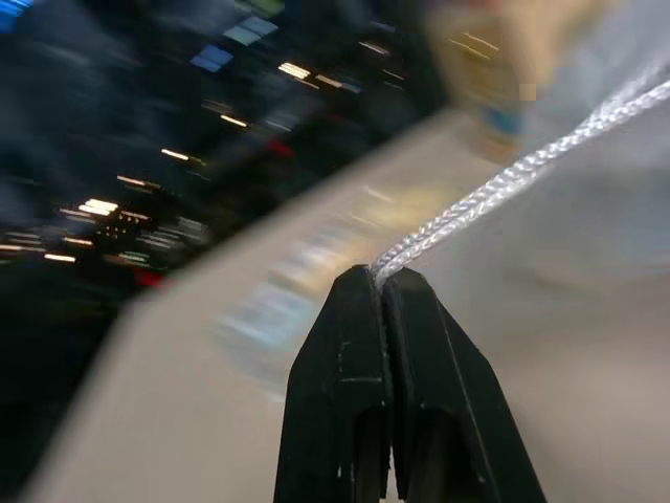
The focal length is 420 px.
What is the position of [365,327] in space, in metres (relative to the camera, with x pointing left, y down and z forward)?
(-0.005, 0.013, 0.070)

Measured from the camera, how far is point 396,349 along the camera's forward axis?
0.221 feet

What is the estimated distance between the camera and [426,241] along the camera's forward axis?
0.291ft

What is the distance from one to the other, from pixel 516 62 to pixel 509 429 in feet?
1.02

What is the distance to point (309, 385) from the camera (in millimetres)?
63

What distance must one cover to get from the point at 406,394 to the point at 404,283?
0.03 metres

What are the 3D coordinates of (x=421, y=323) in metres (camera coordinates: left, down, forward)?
(-0.015, 0.012, 0.070)

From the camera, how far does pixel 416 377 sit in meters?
0.06

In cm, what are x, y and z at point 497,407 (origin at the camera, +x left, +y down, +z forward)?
(-2.4, 2.3, 6.0)

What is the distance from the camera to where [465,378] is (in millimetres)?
62

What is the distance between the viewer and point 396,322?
71 millimetres

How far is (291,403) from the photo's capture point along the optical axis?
62 mm

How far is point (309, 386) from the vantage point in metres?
0.06

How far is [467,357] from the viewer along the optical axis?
0.07 m
